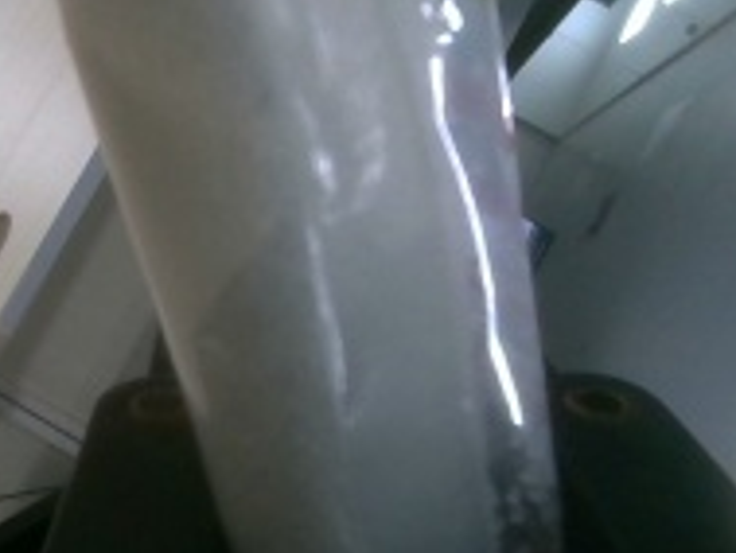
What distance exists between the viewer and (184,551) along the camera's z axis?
2.46 inches

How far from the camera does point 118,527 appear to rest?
64mm

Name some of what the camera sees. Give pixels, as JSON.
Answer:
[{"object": "pale bag", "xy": [301, 138]}]

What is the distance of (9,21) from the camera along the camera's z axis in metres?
0.355

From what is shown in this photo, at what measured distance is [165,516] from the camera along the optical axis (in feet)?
0.215

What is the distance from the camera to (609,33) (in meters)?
3.867

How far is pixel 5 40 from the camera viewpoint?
362mm
